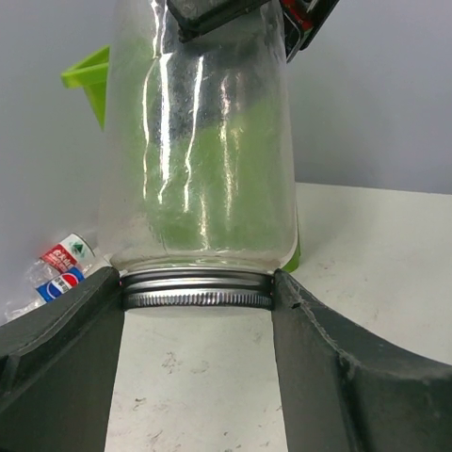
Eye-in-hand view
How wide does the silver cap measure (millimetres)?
11mm
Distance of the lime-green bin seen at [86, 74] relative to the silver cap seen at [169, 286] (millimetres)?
444mm
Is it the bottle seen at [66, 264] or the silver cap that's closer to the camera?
The silver cap
